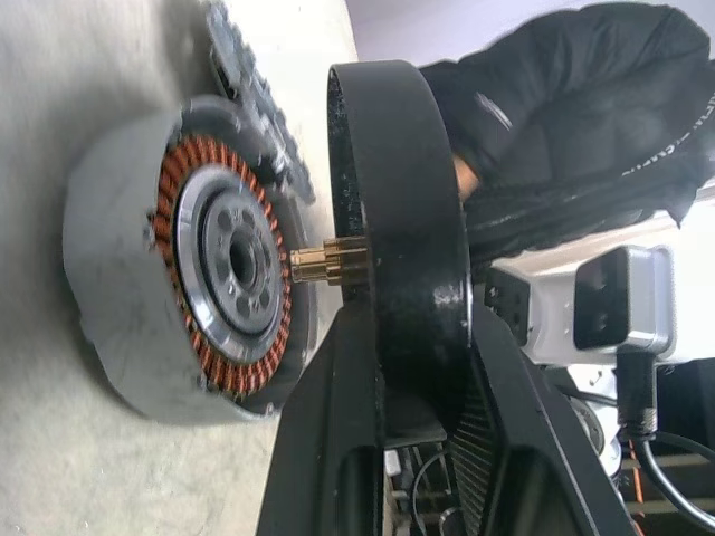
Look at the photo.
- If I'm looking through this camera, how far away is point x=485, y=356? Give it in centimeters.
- 6.9 centimeters
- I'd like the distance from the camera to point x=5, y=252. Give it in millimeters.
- 100 millimeters
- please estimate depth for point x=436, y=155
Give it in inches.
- 2.9 inches
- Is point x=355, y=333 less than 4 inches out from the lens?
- Yes
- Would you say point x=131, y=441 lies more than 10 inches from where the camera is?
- No
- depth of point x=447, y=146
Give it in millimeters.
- 74 millimeters
